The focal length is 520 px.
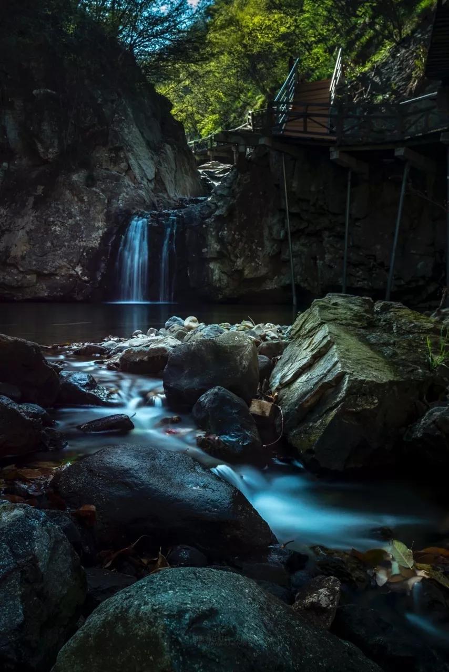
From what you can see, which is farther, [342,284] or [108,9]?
[108,9]

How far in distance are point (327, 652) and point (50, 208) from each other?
21208 mm

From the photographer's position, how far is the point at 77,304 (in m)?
18.8

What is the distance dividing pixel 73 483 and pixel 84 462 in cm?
17

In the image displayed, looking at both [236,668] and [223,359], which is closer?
[236,668]

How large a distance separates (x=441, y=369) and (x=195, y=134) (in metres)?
39.4

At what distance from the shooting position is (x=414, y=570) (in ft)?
9.10

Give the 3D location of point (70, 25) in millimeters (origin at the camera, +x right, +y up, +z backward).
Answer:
(-6400, 12921, -21469)

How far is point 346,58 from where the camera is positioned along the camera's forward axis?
2694cm

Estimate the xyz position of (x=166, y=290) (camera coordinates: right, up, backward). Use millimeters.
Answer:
(-2236, 1786, -20031)

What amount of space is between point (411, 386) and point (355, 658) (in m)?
2.95

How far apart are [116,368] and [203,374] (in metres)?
2.08

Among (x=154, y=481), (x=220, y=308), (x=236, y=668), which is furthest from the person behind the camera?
(x=220, y=308)

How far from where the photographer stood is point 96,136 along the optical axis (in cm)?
2202

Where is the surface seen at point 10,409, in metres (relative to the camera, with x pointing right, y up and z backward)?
(-1.58, -0.55, -3.82)

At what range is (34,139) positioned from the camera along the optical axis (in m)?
20.4

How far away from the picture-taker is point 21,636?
1.65 metres

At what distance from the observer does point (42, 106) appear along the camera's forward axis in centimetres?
2055

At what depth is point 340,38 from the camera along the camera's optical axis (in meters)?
27.4

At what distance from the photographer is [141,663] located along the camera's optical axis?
136 centimetres

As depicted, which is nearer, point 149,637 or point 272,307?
point 149,637

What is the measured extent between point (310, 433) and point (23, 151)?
20218 mm

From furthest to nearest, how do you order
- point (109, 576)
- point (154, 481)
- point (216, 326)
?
point (216, 326)
point (154, 481)
point (109, 576)
